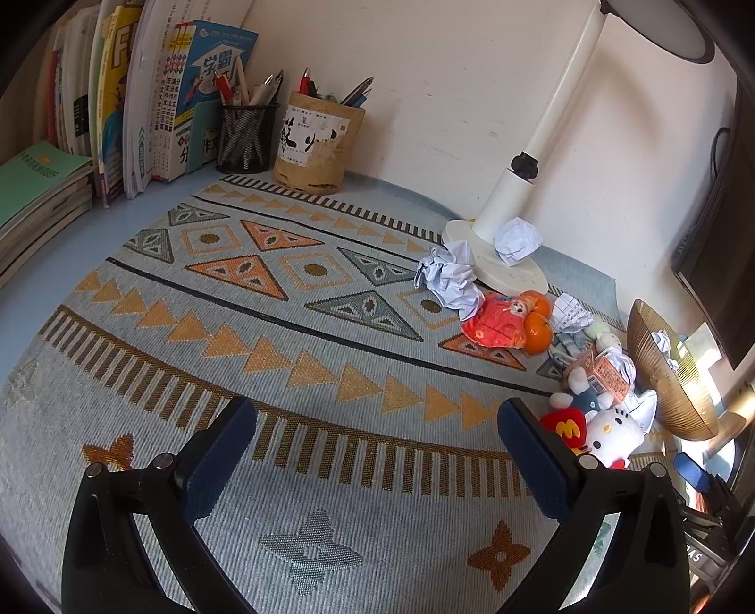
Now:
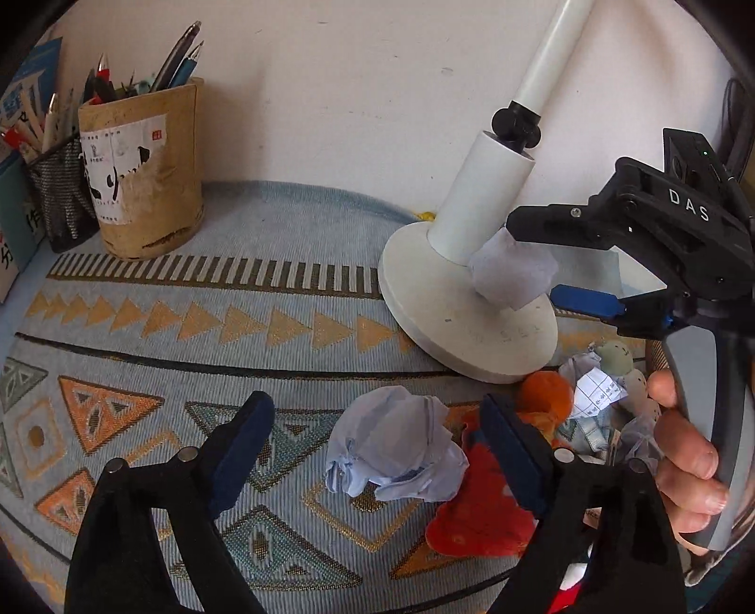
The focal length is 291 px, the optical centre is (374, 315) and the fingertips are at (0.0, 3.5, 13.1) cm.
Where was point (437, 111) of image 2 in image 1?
[484, 157]
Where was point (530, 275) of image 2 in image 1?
[526, 241]
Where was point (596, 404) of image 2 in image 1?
[568, 316]
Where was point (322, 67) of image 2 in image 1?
[425, 121]
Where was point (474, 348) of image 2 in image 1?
[494, 274]
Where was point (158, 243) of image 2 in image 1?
[318, 186]
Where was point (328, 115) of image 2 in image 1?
[424, 149]
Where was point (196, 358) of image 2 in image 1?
[344, 235]
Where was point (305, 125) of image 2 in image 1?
[411, 152]
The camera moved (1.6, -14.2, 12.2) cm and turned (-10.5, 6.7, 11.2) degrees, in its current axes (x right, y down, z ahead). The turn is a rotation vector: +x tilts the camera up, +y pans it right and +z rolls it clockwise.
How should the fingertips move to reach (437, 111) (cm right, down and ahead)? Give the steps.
Match in image 1: (484, 157)
Lens distortion: too large to triangulate
Estimated depth ≈ 19.3 cm
Right of the camera ≈ 5.2 cm
Down from the camera ≈ -16.8 cm
From the fingertips = (right, down, depth) - fingertips = (5.2, -16.8, 19.3) - (0.0, 3.5, 13.1) = (5.2, -20.3, 6.2) cm
Between the fingers? no
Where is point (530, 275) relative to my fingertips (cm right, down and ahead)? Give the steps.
Match in image 1: (526, 241)
Lens distortion: too large to triangulate
Estimated depth ≈ 16.5 cm
Right of the camera ≈ 10.0 cm
Down from the camera ≈ -2.5 cm
From the fingertips = (right, down, depth) - fingertips = (10.0, -2.5, 16.5) - (0.0, 3.5, 13.1) = (10.0, -6.0, 3.4) cm
Between the fingers? no
